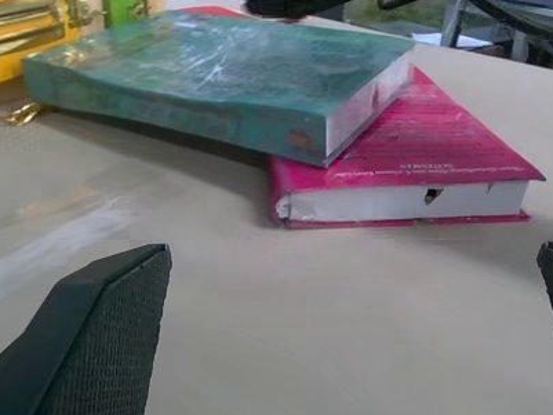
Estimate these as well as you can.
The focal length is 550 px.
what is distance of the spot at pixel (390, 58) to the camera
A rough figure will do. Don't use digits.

sixteen inches

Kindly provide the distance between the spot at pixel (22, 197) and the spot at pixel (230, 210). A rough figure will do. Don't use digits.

four inches

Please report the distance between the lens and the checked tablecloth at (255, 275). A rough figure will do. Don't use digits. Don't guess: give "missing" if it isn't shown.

missing

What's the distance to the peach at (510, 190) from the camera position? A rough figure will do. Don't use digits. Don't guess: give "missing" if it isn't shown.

missing

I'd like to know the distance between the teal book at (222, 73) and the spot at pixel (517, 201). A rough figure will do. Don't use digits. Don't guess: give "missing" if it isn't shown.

eight inches

